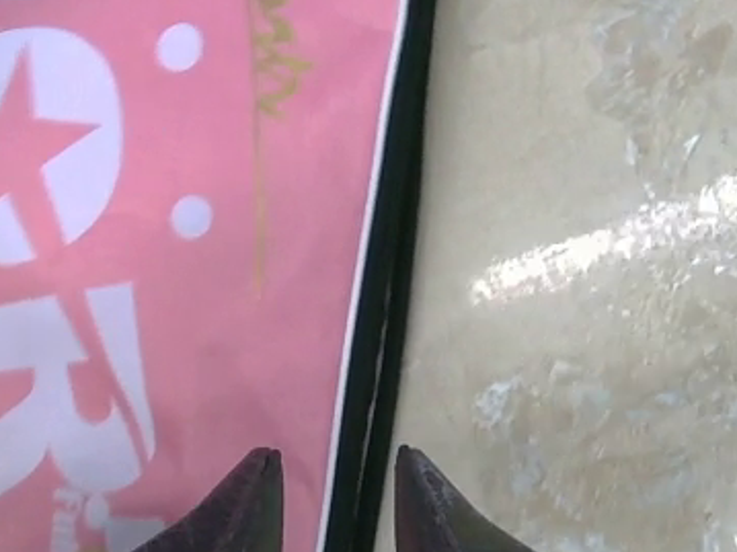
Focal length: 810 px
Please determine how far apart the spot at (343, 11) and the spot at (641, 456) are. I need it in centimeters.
18.3 cm

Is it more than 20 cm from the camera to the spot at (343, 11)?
yes

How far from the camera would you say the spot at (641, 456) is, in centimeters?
27.4 cm

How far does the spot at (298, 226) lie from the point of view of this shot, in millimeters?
290 mm

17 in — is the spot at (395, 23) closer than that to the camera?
yes

